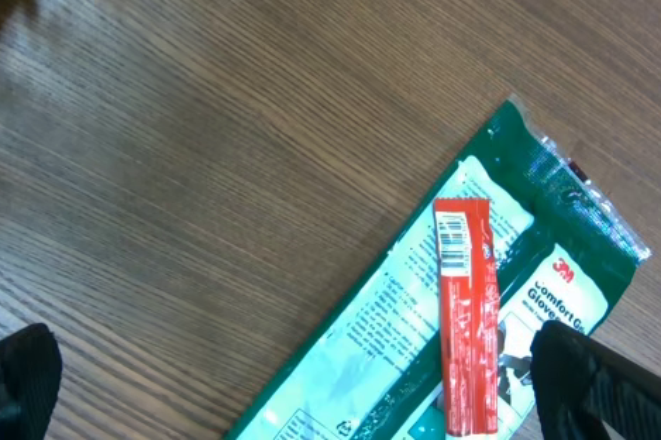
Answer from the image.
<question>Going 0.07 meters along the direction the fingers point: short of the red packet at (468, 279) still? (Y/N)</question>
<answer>Y</answer>
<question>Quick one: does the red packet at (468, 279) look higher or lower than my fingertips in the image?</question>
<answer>higher</answer>
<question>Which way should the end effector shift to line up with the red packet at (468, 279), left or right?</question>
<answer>right</answer>
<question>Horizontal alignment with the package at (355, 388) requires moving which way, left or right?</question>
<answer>right</answer>
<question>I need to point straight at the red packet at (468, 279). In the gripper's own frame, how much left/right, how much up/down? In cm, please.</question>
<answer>8.5 right and 7.0 down</answer>
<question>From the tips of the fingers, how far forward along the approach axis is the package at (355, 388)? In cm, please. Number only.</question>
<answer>9.2</answer>
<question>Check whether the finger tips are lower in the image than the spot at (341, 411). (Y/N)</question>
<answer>N</answer>
